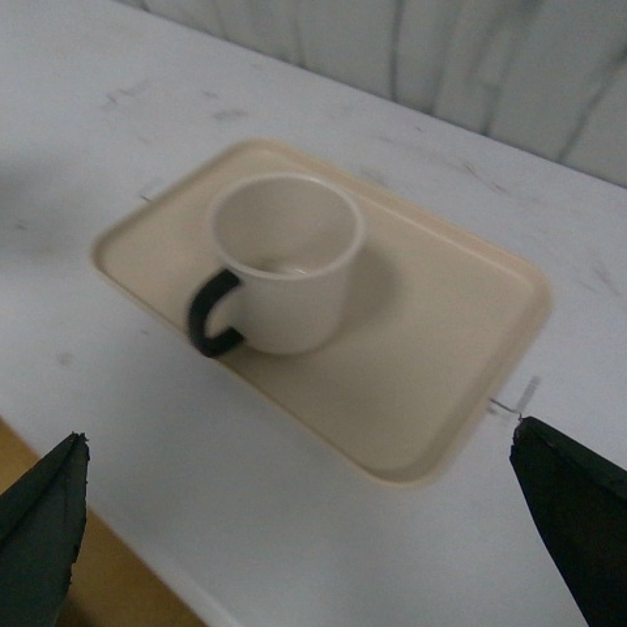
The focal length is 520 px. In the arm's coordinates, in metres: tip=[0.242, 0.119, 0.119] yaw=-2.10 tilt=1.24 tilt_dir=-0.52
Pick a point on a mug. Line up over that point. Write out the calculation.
Mug: at (288, 261)
Where the gripper would land: below the image
Gap right in the image ≈ 0.026 m
Gap up in the image ≈ 0.254 m
Image right, in the arm's axes = (cos(yaw), sin(yaw)) = (cos(-2.10), sin(-2.10)) = (-0.505, -0.863)
Image up, in the arm's axes = (-sin(yaw), cos(yaw)) = (0.863, -0.505)
Move = gap right × image right + gap up × image up = 0.026 × (-0.505, -0.863) + 0.254 × (0.863, -0.505) = (0.206, -0.151) m
Target = tip + move = (0.242, 0.119) + (0.206, -0.151) = (0.448, -0.032) m
Length of the move = √(0.206² + (-0.151)²) = 0.255 m
Lined up before moving (within 0.02 m)? 0.255 ≥ 0.02, so no
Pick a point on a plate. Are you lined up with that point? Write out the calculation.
Plate: at (446, 340)
Where the gripper would land: below the image
Gap right in the image ≈ 0.134 m
Gap up in the image ≈ 0.181 m
Image right, in the arm's axes = (cos(yaw), sin(yaw)) = (cos(-2.10), sin(-2.10)) = (-0.505, -0.863)
Image up, in the arm's axes = (-sin(yaw), cos(yaw)) = (0.863, -0.505)
Move = gap right × image right + gap up × image up = 0.134 × (-0.505, -0.863) + 0.181 × (0.863, -0.505) = (0.089, -0.207) m
Target = tip + move = (0.242, 0.119) + (0.089, -0.207) = (0.331, -0.088) m
Length of the move = √(0.089² + (-0.207)²) = 0.225 m
Lined up (within 0.02 m)? 0.225 ≥ 0.02, so no
